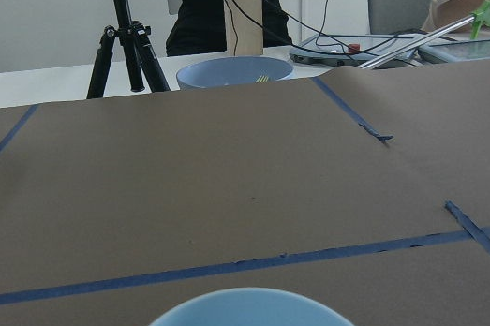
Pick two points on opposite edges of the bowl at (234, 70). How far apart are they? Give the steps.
Physical size ≈ 19.4 cm
Edge pixels: (176, 76), (290, 64)
Size in pixels = √((290 - 176)² + (76 - 64)²) = 115 px
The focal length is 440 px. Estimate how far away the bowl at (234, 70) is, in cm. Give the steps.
Distance = focal length · physical size / size in pixels = 440 · 19.4 / 115 = 74.2 cm
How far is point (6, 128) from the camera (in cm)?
53.2
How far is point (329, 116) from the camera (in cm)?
50.4
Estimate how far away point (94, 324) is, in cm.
24.8
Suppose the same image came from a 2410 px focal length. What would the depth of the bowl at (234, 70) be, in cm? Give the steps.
Distance = focal length · physical size / size in pixels = 2410 · 19.4 / 115 = 406.6 cm
